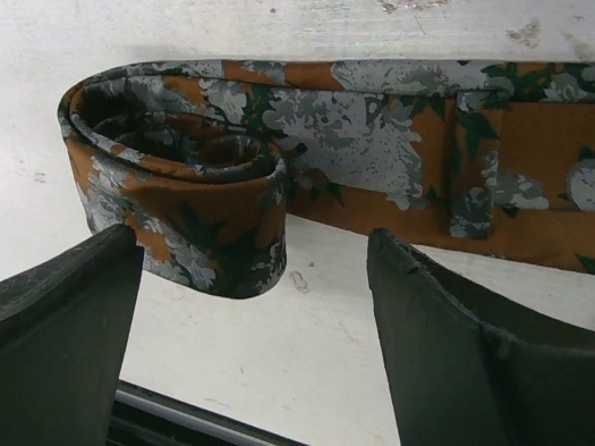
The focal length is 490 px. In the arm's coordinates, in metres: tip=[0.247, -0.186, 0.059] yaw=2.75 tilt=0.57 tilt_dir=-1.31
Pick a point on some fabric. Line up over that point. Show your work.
Fabric: at (568, 167)
Going straight down, the gripper lands at: (251, 233)
Offset right in the picture ≈ 0.085 m
Offset up in the picture ≈ 0.023 m
Picture right, in the arm's axes = (cos(yaw), sin(yaw)) = (cos(2.75), sin(2.75)) = (-0.924, 0.382)
Picture up, in the arm's axes = (-sin(yaw), cos(yaw)) = (-0.382, -0.924)
Move = offset right × picture right + offset up × picture up = 0.085 × (-0.924, 0.382) + 0.023 × (-0.382, -0.924) = (-0.087, 0.011) m
New position = tip + move = (0.247, -0.186) + (-0.087, 0.011) = (0.160, -0.175) m
Length of the move = √((-0.087)² + 0.011²) = 0.088 m
Lined up before the move (within 0.02 m)? 0.088 ≥ 0.02, so no
